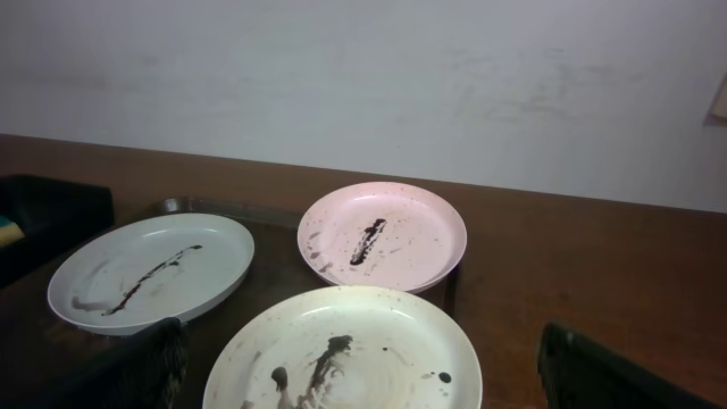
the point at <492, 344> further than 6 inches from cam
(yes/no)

yes

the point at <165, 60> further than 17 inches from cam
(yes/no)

yes

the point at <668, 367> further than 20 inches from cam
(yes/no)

no

